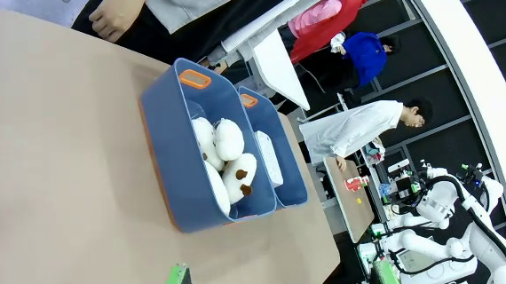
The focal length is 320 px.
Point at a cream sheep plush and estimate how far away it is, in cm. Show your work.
Location: (239, 176)
Edge pixels: (224, 183), (255, 172)
Apparent span = sqrt((255 - 224)^2 + (183 - 172)^2) = 33 px
True span ≈ 5.9 cm
Distance from the camera = focal length * true span / apparent span = 320 * 5.9 / 33 = 57.2 cm
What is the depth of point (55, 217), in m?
0.29
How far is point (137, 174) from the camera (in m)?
0.44
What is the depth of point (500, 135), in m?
3.66
